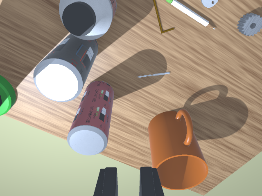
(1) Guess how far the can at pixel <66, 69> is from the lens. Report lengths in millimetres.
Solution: About 207 millimetres.
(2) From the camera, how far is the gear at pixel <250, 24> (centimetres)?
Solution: It's 29.7 centimetres away.
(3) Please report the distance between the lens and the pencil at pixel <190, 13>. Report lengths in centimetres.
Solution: I'd say 29.7 centimetres.
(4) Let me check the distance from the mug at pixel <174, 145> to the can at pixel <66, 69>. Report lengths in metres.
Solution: Estimated: 0.206 metres.
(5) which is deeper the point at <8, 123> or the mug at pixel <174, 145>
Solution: The point at <8, 123> is further away.
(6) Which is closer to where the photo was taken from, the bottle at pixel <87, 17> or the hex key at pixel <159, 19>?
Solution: The bottle is in front.
